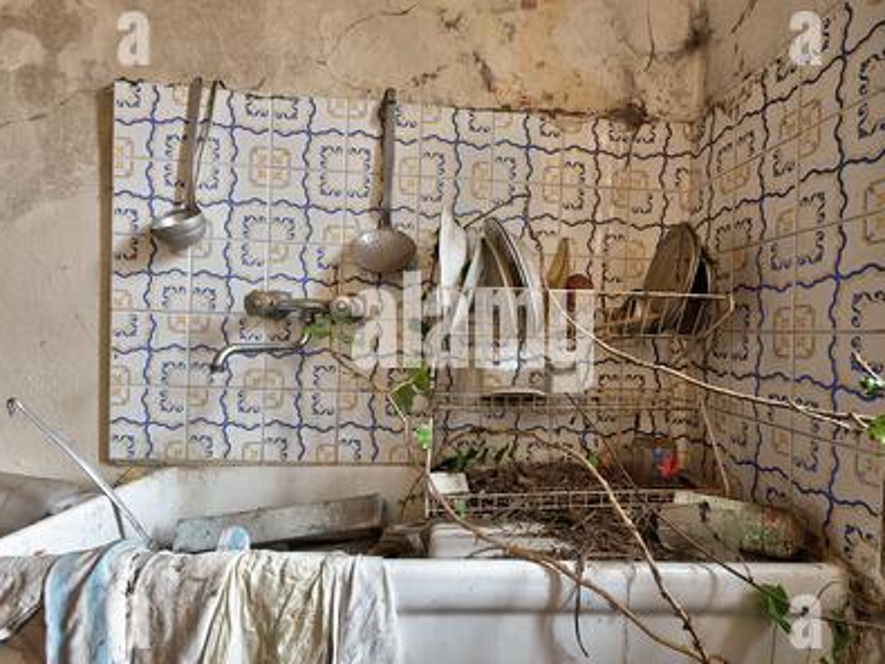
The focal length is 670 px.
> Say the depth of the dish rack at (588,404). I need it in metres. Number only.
1.199
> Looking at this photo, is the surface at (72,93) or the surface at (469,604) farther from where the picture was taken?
surface at (72,93)
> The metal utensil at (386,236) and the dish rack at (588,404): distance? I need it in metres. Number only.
0.464
